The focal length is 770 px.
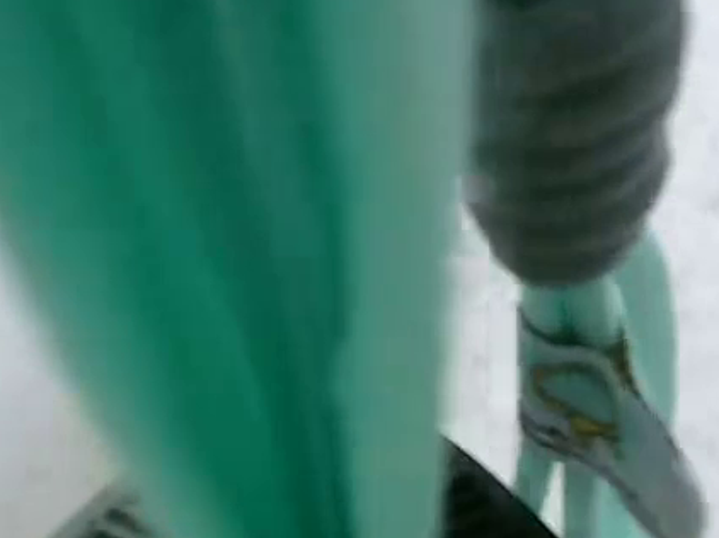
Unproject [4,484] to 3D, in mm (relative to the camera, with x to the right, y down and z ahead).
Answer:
(-117, 71, 258)

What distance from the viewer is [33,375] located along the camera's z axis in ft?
0.917

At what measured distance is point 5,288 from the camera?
0.303 metres

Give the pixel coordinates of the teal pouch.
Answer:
(234,162)

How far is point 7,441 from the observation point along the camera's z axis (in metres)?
0.267

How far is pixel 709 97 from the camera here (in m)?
0.286

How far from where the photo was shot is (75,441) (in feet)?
0.857

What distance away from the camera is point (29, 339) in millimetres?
288

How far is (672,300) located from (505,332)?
0.053 metres

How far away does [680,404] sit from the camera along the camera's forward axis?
22.8cm

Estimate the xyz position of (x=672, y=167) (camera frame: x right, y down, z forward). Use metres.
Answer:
(0.111, -0.036, 0.273)

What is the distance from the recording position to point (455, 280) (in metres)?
0.267
